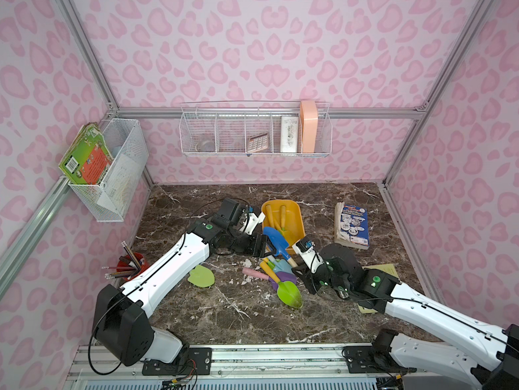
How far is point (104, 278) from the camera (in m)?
0.76
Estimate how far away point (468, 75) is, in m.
0.80
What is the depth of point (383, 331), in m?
0.70
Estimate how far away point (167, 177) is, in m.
1.26
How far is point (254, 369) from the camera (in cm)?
73.9
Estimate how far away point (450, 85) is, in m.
0.87
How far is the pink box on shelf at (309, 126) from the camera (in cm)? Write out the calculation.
Endpoints: (308, 100), (310, 153)
Physical span ≈ 18.5 cm
Span in pixels = √((310 - 308)² + (153 - 100)²) = 53 px
Focal length ≈ 250 px
Depth = focal length × physical span / span in pixels = 250 × 18.5 / 53 = 87.3 cm
